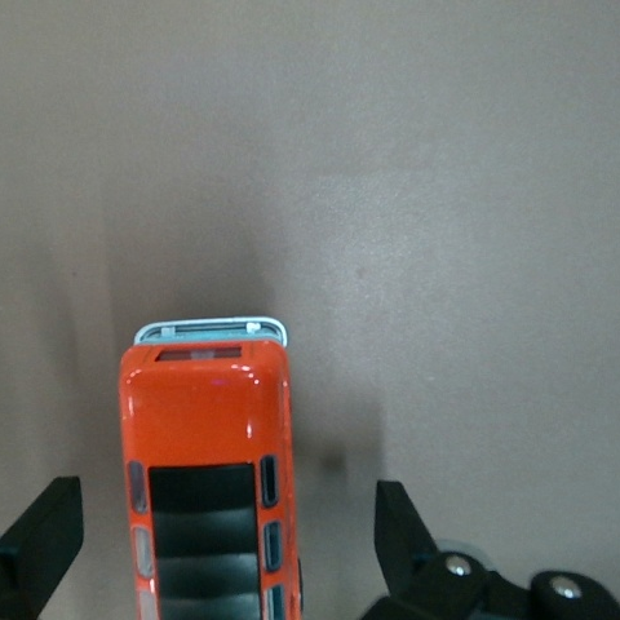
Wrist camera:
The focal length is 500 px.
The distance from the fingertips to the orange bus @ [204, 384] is 2.3 inches.
